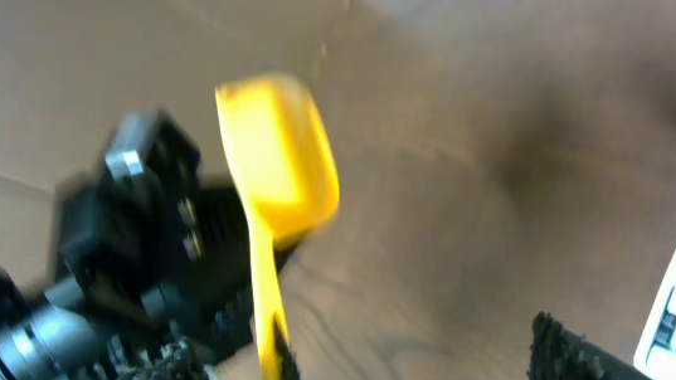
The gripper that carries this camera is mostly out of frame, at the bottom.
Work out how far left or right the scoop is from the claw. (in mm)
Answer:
Left 31 mm
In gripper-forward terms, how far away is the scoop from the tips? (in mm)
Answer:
81 mm
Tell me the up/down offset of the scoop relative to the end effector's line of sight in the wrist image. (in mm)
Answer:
Up 41 mm
